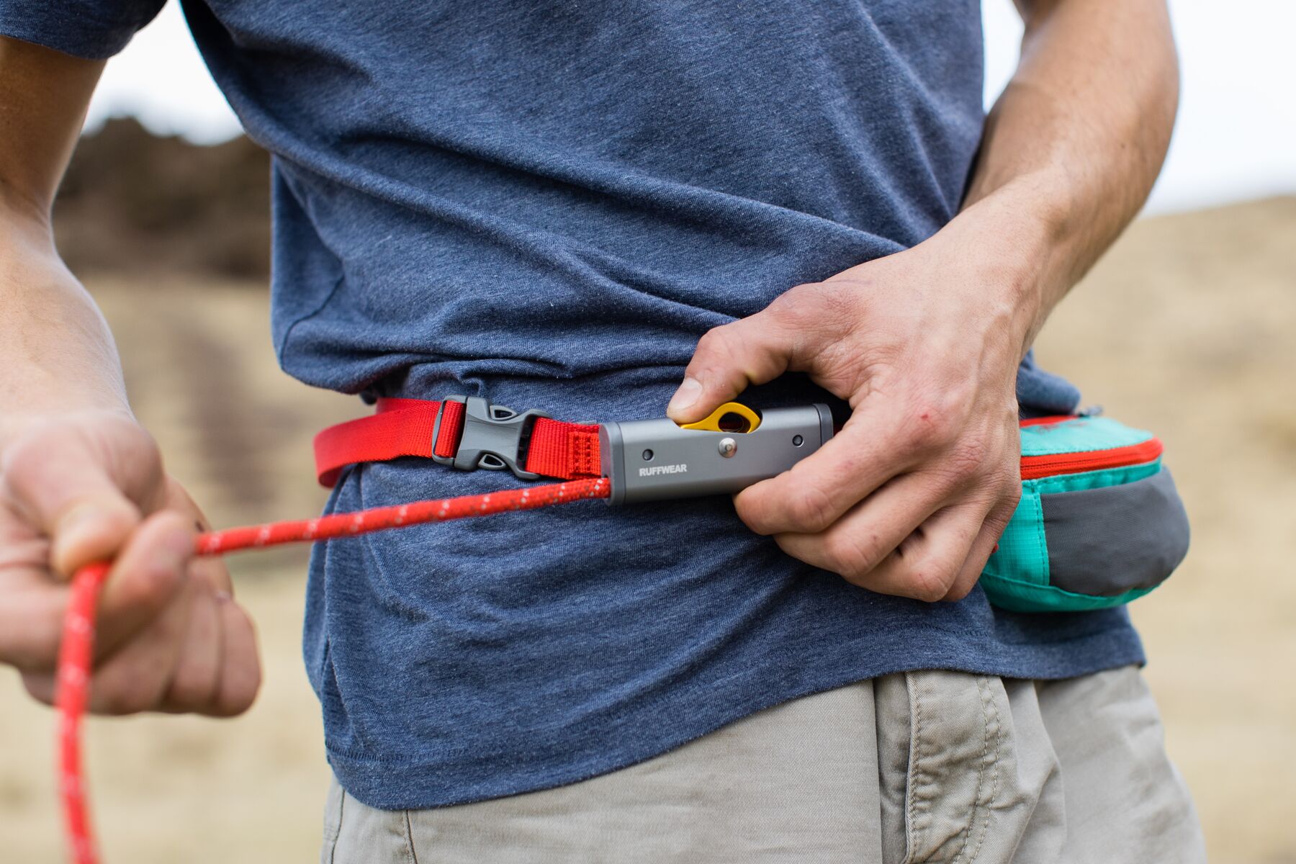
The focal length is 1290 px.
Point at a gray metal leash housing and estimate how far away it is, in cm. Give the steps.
Location: (705, 455)
Opposite edges: (604, 470), (829, 434)
Size in pixels = √((829 − 604)² + (470 − 434)²) = 228 px
Physical size ≈ 9.9 cm
Distance = focal length × physical size ÷ size in pixels = 1290 × 9.9 ÷ 228 = 56.0 cm
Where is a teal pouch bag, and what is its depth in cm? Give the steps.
Location: (1086, 518)
Opposite edges: (1029, 612), (1140, 430)
Size in pixels = √((1140 − 1029)² + (612 − 430)²) = 213 px
Physical size ≈ 10.4 cm
Distance = focal length × physical size ÷ size in pixels = 1290 × 10.4 ÷ 213 = 63.0 cm
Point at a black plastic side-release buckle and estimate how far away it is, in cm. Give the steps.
Location: (489, 437)
Opposite edges: (432, 429), (525, 442)
Size in pixels = √((525 − 432)² + (442 − 429)²) = 94 px
Physical size ≈ 4.2 cm
Distance = focal length × physical size ÷ size in pixels = 1290 × 4.2 ÷ 94 = 57.6 cm
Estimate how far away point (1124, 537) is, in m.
0.631
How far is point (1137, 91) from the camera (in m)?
0.712
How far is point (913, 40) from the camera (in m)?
0.653
